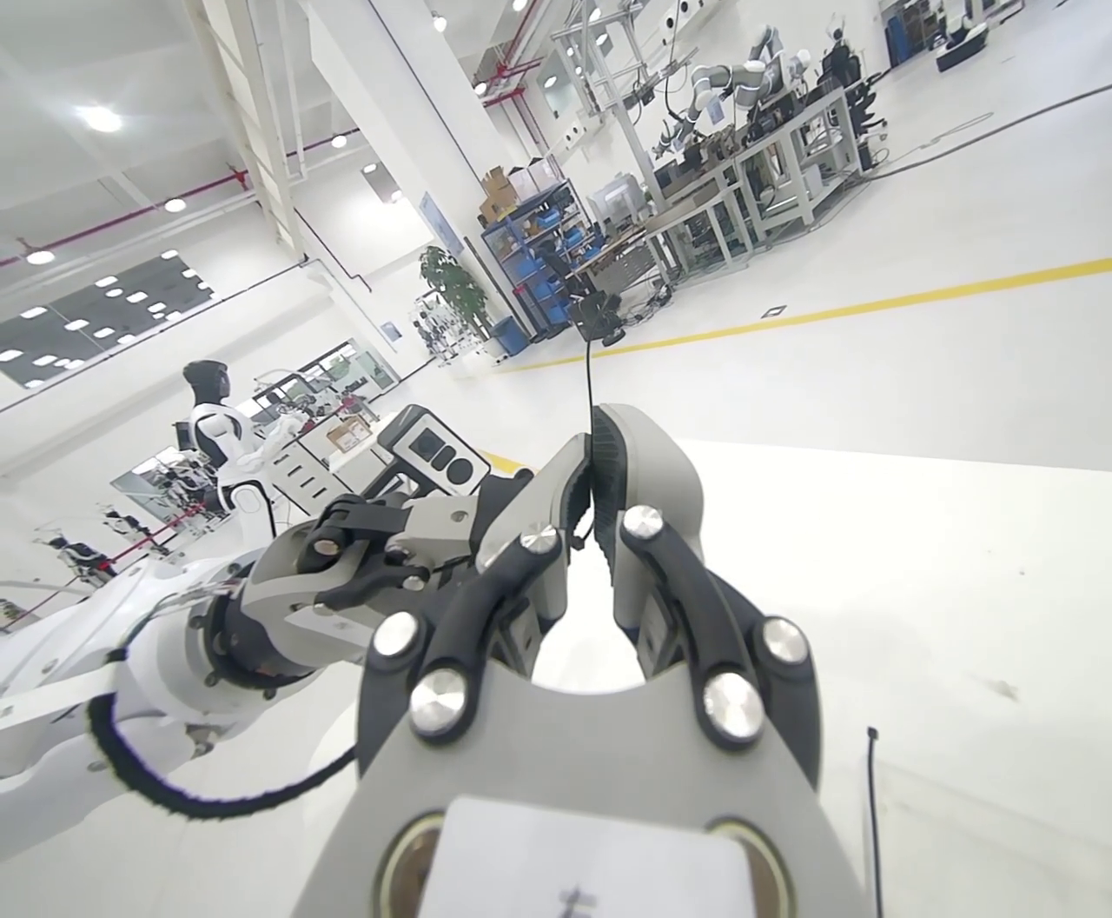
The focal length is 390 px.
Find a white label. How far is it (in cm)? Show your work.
Position in the image: (504, 859)
Endpoints: (435, 857), (744, 857)
Apparent size = 744 - 435 = 309 px
Actual size ≈ 3.6 cm
Depth = focal length · actual size / apparent size = 390 · 3.6 / 309 = 4.5 cm
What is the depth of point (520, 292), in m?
4.779
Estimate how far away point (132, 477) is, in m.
4.340
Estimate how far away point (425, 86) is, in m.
4.115
